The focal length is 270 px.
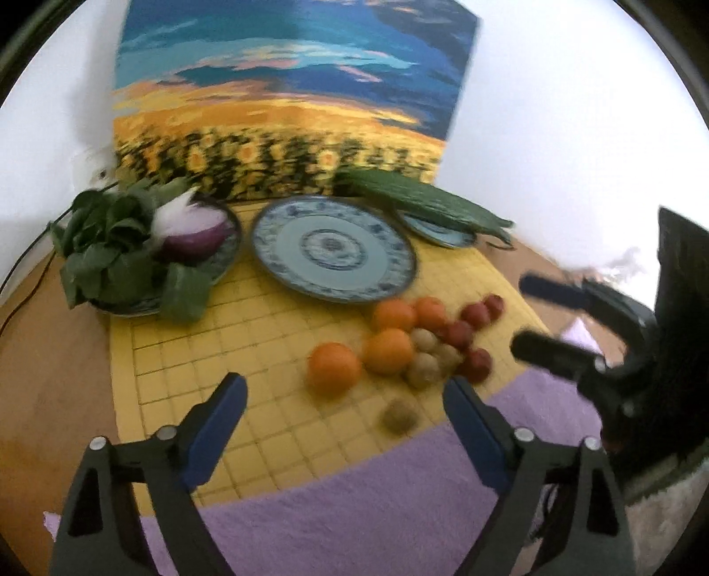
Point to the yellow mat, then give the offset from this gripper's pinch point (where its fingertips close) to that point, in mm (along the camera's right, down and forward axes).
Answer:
(177, 355), offset (-117, 3, 35)

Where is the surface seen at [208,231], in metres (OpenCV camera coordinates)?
(-0.101, -0.053, 0.182)

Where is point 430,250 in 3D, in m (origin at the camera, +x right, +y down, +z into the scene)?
(0.114, -0.067, 0.335)

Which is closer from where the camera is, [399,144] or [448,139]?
[399,144]

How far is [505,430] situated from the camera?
0.216 ft

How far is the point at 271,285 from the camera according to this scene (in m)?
0.230

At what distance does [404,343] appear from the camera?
185mm

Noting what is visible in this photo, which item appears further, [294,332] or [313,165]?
[313,165]

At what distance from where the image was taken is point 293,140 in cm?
29.0

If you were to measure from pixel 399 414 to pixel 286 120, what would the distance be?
12.76 inches

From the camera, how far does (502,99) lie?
0.317 m

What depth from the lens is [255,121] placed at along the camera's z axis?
0.823ft

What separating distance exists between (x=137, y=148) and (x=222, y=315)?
8.77 inches

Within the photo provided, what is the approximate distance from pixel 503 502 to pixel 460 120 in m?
0.525

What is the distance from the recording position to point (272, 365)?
0.182 meters

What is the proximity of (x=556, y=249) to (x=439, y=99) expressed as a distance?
16.00 inches

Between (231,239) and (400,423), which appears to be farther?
(231,239)

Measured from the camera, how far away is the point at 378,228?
31.8 cm
